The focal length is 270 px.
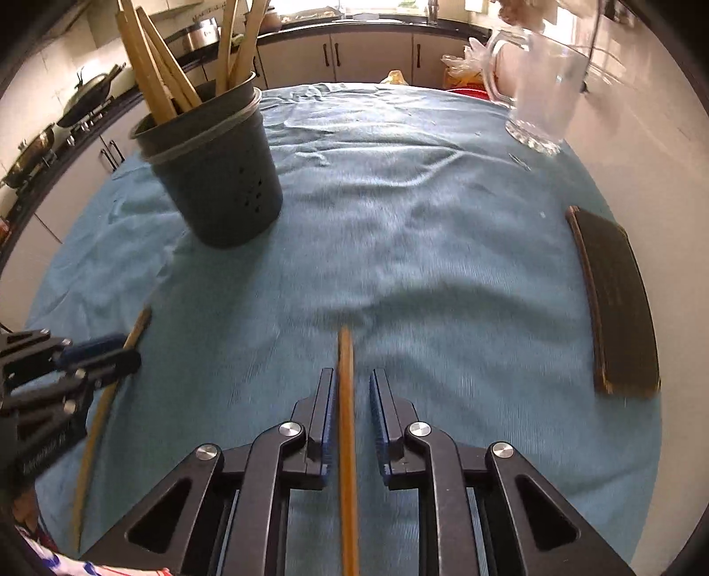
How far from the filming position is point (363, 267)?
0.526 feet

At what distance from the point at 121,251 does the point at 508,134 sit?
0.448m

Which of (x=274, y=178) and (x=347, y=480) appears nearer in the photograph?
(x=347, y=480)

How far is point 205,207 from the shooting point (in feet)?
0.465

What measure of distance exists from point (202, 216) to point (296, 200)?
2.85 inches

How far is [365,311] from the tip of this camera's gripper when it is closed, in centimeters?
3.9

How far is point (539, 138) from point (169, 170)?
368 mm

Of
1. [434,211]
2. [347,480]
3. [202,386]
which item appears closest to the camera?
[347,480]

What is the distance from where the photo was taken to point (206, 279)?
0.165m

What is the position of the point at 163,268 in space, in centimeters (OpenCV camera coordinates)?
(-14.4, -2.9, 17.4)

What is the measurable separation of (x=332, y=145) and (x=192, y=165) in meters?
0.154

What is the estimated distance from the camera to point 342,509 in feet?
0.325

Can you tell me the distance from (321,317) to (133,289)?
16.0 cm

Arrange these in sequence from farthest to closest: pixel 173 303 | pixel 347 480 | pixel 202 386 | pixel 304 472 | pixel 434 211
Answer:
pixel 434 211, pixel 173 303, pixel 202 386, pixel 347 480, pixel 304 472

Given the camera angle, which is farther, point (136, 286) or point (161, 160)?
point (136, 286)

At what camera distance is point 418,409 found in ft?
0.399

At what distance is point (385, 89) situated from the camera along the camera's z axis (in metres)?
0.306

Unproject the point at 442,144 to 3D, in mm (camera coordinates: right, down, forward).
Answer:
(90, -157, 221)

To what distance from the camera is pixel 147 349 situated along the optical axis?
144 mm

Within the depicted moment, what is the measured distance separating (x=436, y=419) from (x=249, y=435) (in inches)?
3.66

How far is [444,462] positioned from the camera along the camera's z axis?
64mm

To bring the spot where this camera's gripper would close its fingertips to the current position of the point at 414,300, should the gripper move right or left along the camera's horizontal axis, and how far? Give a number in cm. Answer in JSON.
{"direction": "right", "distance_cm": 3.5}

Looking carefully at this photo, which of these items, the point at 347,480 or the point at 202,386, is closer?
the point at 347,480

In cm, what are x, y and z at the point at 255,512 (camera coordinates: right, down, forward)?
(-2.1, 4.7, 4.6)

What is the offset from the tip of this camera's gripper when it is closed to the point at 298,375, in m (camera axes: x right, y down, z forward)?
(-0.027, -0.002, 0.004)

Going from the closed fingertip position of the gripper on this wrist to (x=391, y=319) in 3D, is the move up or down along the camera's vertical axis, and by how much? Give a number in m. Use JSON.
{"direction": "up", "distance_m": 0.029}

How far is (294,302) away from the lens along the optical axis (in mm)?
153
